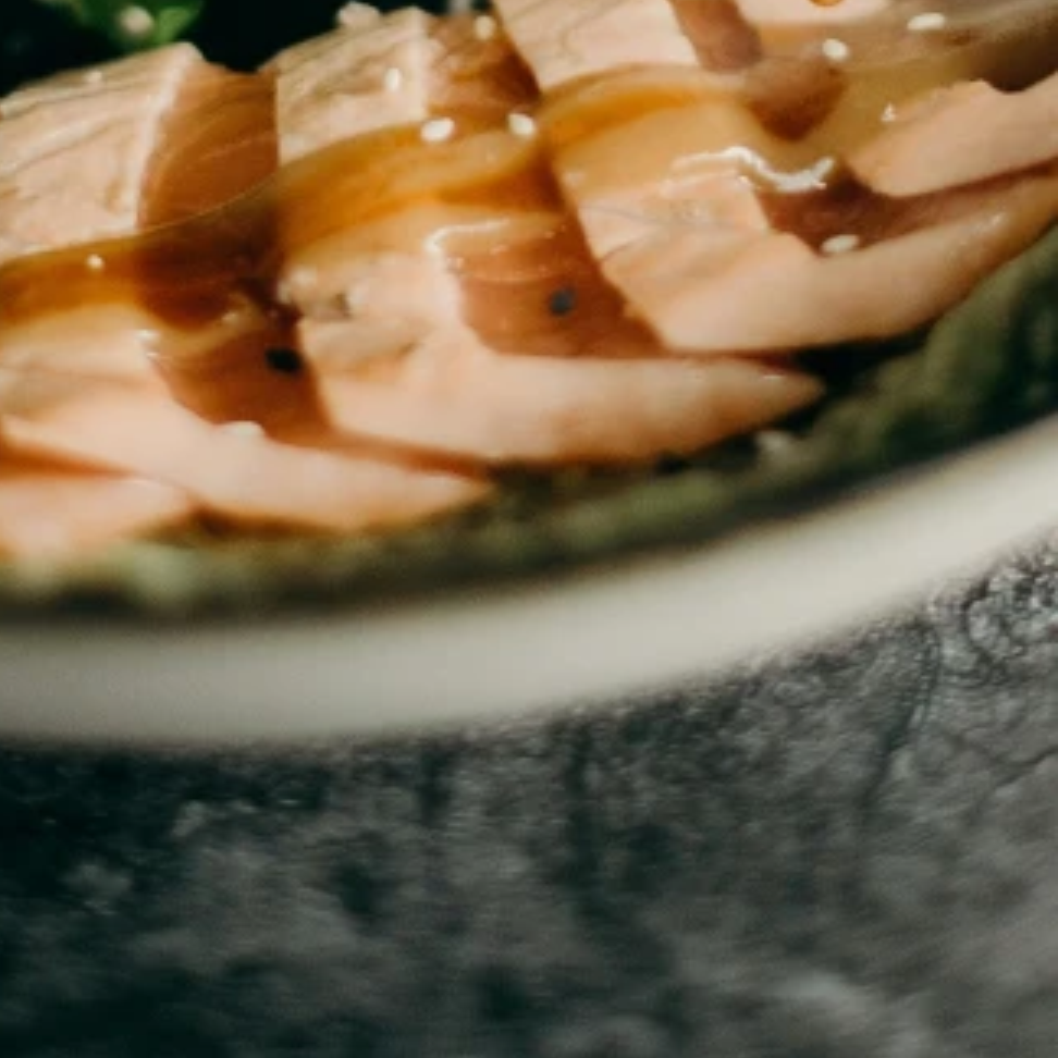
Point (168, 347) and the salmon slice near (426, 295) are 0.019 m apart.
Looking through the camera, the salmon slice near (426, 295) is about 0.259 m away.
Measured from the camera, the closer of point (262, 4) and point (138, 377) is point (138, 377).
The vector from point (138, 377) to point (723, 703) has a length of 0.049 m.
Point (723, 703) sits 0.256 m from the camera.
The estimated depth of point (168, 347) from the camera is 0.261 m.
